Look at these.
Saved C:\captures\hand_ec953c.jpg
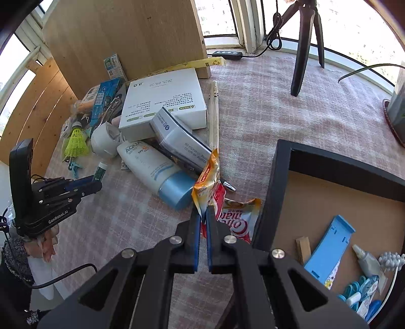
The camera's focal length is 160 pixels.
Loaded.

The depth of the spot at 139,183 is 0.212 m.
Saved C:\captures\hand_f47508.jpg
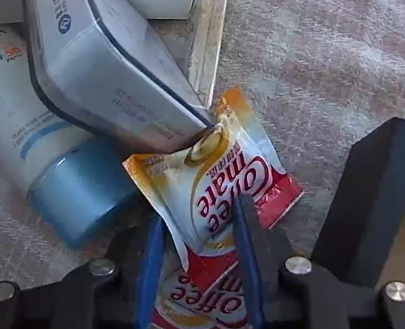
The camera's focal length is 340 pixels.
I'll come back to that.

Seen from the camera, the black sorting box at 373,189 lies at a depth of 0.099 m.
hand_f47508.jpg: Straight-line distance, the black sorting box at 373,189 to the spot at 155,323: 0.102 m.
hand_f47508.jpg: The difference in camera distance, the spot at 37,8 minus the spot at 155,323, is -0.051 m.
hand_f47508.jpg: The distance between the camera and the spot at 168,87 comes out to 0.092 m.
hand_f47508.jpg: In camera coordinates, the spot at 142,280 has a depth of 0.080 m.
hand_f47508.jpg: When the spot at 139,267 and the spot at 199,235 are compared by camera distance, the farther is the spot at 199,235.
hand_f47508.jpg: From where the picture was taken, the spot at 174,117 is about 0.102 m away.
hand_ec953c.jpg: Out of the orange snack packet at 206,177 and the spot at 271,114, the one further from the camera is the spot at 271,114.
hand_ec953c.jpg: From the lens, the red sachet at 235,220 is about 0.159 m away.
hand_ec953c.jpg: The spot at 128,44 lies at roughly 0.215 m from the camera.
